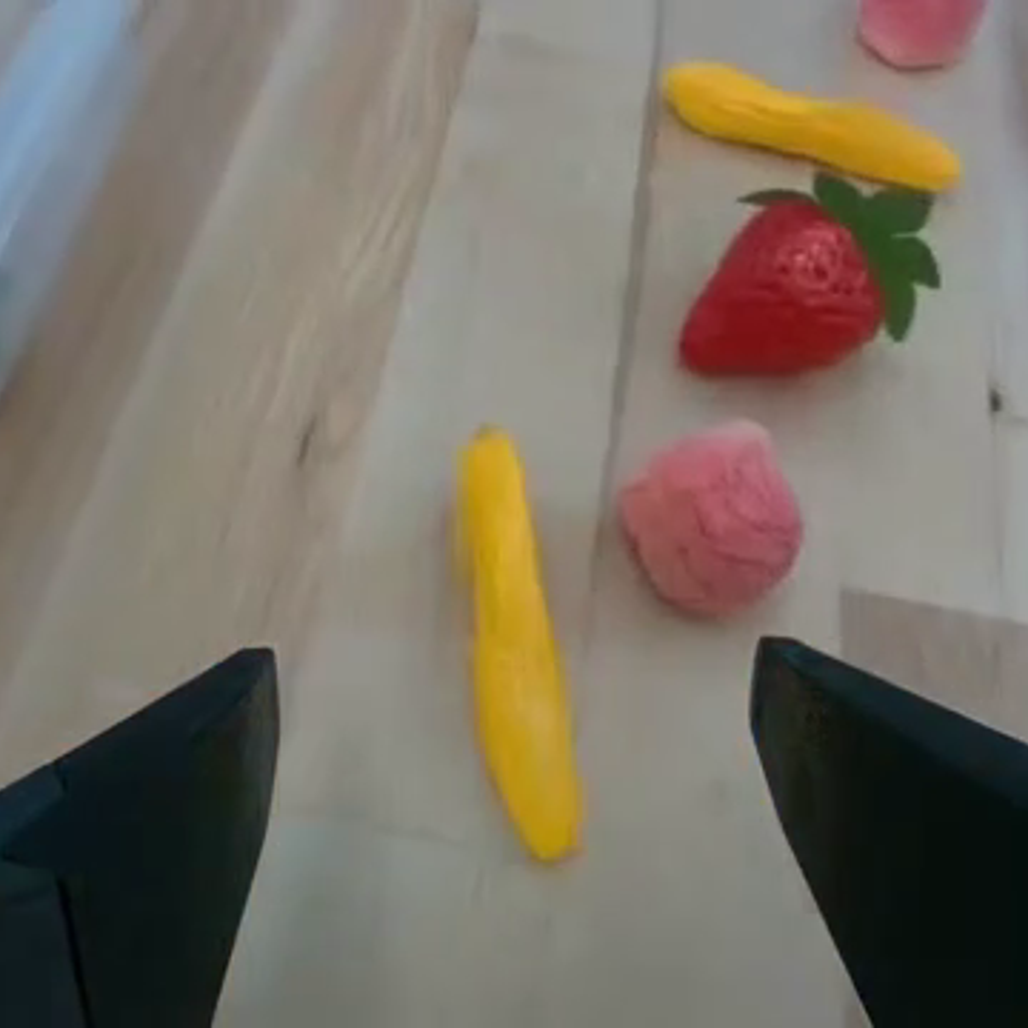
1. Check the length of the small yellow pepper.
0.069 m
2. Would the strawberry make it through a 0.02 m-wide passage?
no
3. Could you tell me whether the pink berry would fit into a gap 0.01 m wide?
no
4. I'd like to know the width of the small yellow pepper.
0.014 m
